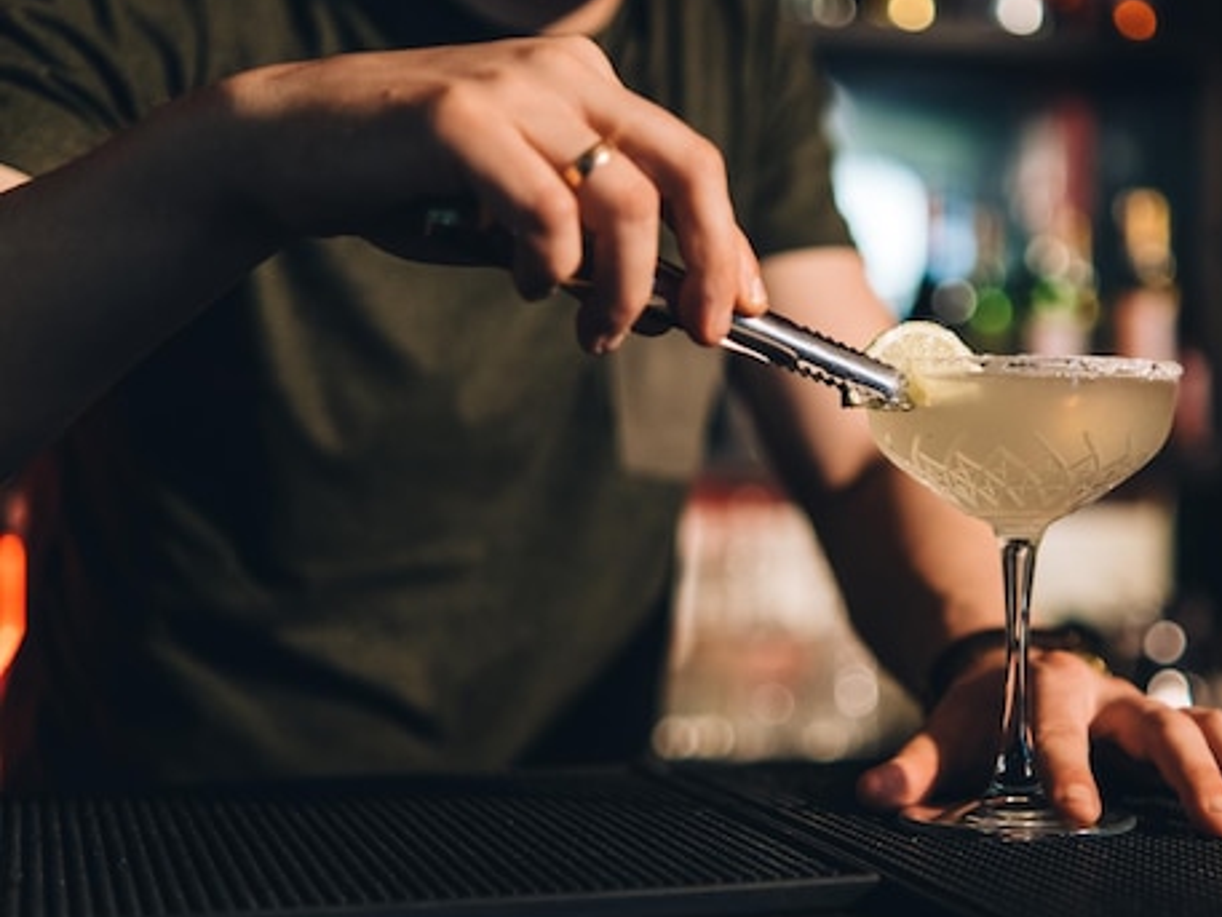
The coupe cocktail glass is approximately 8.6 cm in width.
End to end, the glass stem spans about 7.8 cm.
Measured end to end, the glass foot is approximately 7.0 cm.
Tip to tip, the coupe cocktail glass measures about 15.4 cm.
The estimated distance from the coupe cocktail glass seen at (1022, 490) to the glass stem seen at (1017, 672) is 7.3 cm.
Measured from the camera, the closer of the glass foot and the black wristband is the glass foot.
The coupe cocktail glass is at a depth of 95.4 cm.
